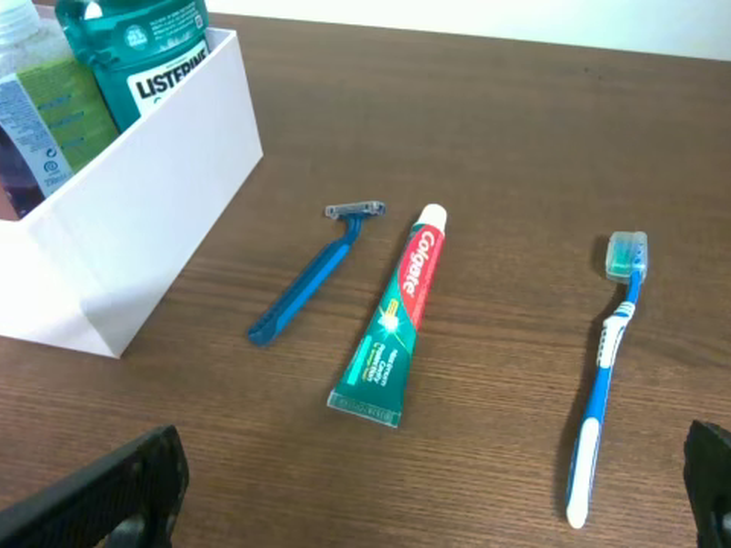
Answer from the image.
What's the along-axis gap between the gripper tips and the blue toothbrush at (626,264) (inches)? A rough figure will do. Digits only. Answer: 8
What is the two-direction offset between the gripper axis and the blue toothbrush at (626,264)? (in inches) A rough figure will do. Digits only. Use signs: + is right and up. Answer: (5, -2)
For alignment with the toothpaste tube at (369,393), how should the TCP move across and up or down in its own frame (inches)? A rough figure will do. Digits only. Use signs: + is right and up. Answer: (-1, -3)
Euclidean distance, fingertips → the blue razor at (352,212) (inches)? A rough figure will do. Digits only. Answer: 10
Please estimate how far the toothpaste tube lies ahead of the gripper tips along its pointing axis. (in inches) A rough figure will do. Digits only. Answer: 5
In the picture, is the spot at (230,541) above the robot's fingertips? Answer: no
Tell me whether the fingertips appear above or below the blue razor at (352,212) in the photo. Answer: below
